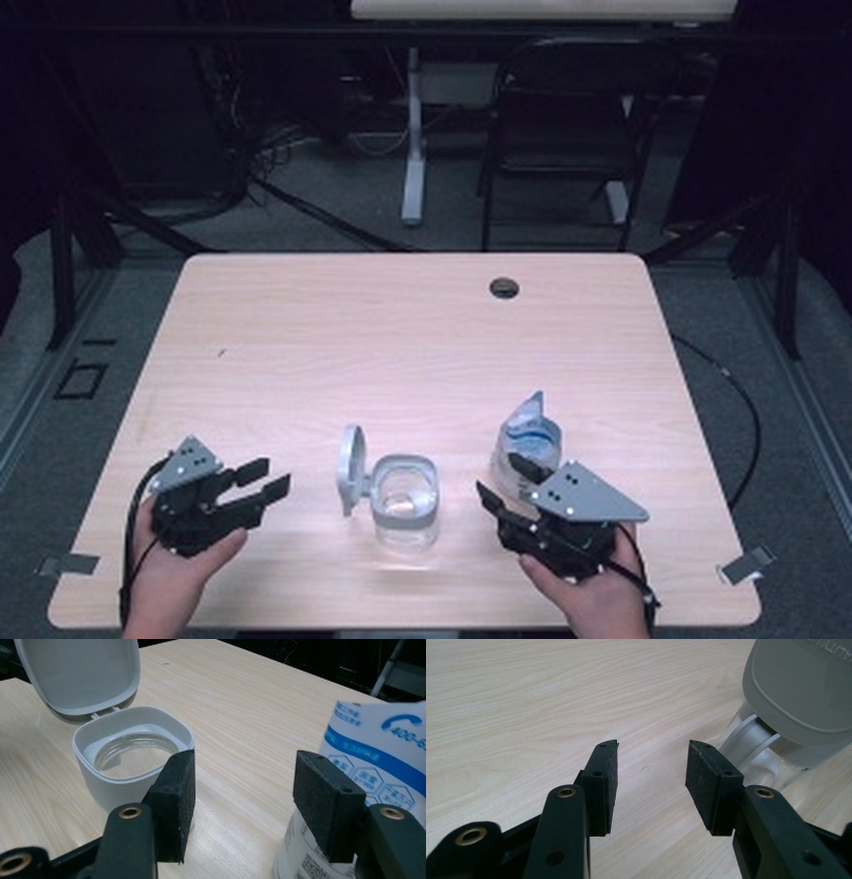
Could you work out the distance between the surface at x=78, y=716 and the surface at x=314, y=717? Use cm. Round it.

35

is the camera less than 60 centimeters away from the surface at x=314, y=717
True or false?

true

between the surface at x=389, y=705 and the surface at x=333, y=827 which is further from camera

surface at x=389, y=705

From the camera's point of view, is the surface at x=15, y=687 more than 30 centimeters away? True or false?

true

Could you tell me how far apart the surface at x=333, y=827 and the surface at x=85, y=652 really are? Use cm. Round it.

19

